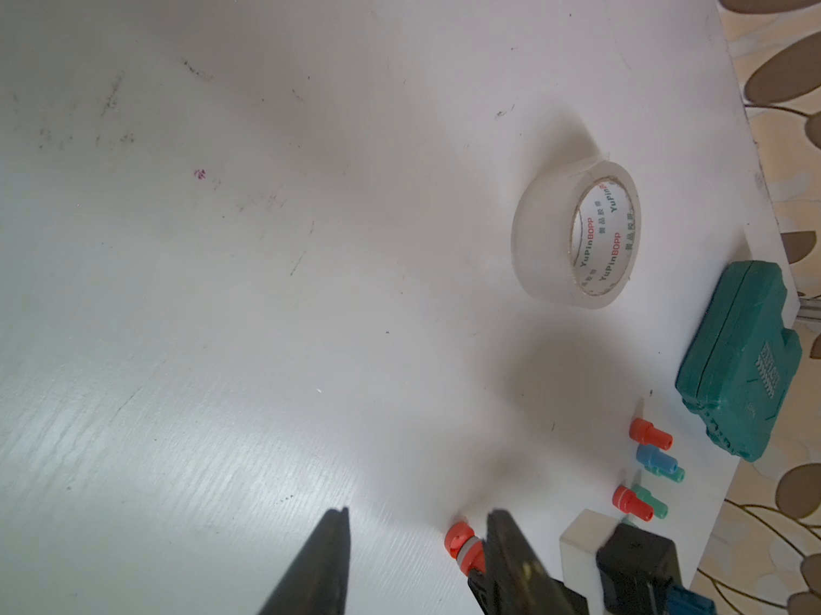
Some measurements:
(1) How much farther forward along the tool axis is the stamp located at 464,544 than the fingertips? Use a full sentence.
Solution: To be level with the stamp located at 464,544, the gripper must still advance 12.3 cm.
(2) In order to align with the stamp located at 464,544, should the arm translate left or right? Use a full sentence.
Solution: With respect to the fingers, the stamp located at 464,544 is located on the right.
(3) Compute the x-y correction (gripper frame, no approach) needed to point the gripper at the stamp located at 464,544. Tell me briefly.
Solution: Move the gripper 3.7 cm right and 19.3 cm down.
